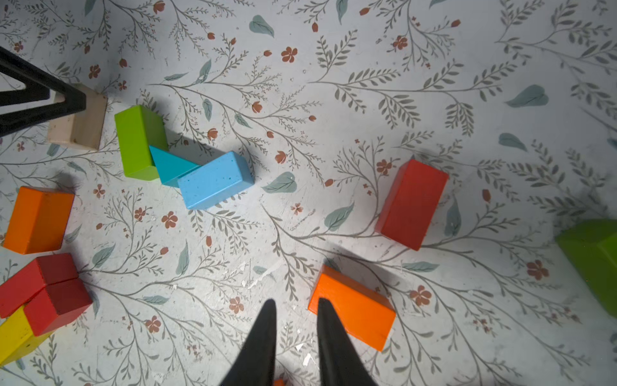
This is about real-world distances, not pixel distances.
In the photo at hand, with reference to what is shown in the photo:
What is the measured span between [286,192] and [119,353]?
224mm

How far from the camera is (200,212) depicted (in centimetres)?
22.0

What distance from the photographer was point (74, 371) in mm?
220

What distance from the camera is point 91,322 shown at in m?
0.223

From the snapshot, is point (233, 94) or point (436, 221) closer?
point (436, 221)

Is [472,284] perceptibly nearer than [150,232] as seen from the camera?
Yes

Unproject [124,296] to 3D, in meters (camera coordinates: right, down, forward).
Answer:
(-0.178, 0.102, 0.221)

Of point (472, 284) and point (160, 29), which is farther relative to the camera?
point (160, 29)

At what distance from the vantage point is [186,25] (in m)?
0.248

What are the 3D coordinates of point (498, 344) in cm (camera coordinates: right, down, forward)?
(15.8, 11.4, 17.0)

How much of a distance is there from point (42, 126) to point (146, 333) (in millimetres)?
263

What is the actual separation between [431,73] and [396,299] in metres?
0.194

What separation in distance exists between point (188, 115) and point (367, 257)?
0.742 feet

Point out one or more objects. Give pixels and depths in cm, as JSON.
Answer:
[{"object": "orange brick", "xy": [352, 307], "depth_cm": 16.1}, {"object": "red brick", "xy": [413, 204], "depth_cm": 16.5}]

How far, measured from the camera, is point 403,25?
0.692 feet

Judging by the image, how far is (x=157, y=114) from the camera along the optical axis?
0.229m

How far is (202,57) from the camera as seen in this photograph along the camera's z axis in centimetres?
24.0

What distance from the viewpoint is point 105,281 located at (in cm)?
22.6
